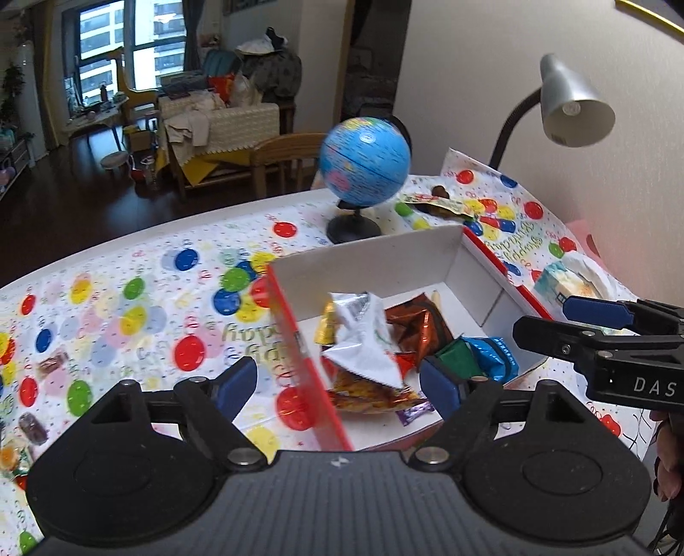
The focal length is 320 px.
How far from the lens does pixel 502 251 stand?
0.562m

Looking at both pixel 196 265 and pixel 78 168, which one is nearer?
pixel 196 265

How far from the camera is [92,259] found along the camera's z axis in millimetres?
441

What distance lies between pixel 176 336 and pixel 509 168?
2.983 feet

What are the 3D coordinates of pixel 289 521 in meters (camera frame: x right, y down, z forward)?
(-0.008, 0.039, 0.042)

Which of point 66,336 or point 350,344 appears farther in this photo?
point 66,336

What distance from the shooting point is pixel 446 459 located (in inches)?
2.27

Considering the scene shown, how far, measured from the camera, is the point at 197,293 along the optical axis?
42.0 cm

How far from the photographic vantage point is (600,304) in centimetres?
16.0

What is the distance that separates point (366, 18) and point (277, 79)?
3.345 m

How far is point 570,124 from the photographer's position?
392 mm

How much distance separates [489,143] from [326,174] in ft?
2.142

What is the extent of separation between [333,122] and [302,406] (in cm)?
218.1

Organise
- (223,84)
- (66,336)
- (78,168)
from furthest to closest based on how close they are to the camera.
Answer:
(78,168), (223,84), (66,336)

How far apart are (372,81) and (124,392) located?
3937 millimetres

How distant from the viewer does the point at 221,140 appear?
1681mm

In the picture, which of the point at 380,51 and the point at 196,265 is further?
the point at 380,51

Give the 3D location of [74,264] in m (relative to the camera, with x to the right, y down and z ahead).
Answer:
(-0.475, -0.037, 0.428)

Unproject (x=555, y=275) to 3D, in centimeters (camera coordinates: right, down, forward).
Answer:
(34.7, -1.6, 42.8)

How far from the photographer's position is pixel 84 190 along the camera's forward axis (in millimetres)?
1981

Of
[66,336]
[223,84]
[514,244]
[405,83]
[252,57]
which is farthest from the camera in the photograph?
[223,84]

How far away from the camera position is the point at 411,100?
1.020 meters

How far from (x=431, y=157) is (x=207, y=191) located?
1.527 meters
